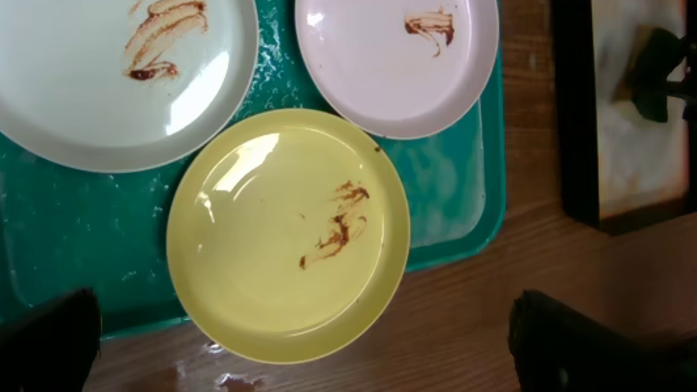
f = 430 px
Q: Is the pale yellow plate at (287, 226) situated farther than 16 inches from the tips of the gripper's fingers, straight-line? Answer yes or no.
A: no
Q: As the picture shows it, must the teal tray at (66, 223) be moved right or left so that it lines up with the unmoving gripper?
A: right
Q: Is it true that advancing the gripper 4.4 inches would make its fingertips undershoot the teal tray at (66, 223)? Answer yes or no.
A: yes
